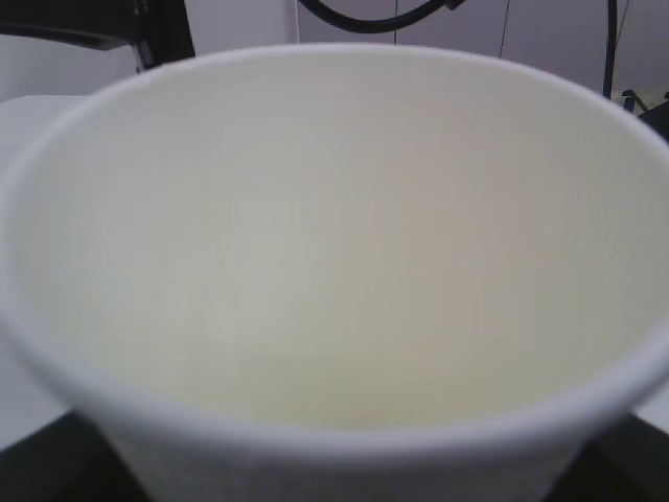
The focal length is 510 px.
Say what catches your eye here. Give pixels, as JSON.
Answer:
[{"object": "cup", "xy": [335, 263]}]

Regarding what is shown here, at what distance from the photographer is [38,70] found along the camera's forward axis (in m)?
0.608
